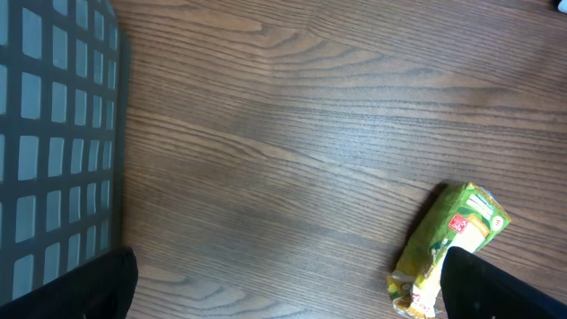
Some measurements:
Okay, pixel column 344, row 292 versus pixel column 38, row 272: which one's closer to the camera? Pixel column 38, row 272 is closer to the camera.
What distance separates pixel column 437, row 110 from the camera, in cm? About 30.7cm.
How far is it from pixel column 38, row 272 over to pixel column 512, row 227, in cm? Estimated: 42.0cm.
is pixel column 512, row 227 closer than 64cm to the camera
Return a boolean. true
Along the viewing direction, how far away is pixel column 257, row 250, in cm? It's 31.4cm away.
